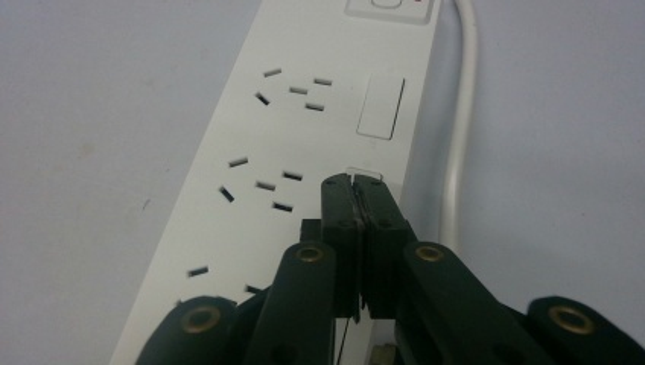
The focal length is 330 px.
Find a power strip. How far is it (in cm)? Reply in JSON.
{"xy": [317, 111], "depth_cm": 13.7}
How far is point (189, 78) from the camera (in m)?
0.181
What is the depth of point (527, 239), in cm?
13.4
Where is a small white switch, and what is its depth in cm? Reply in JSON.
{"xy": [378, 122], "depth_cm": 13.2}
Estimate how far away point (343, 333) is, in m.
0.093
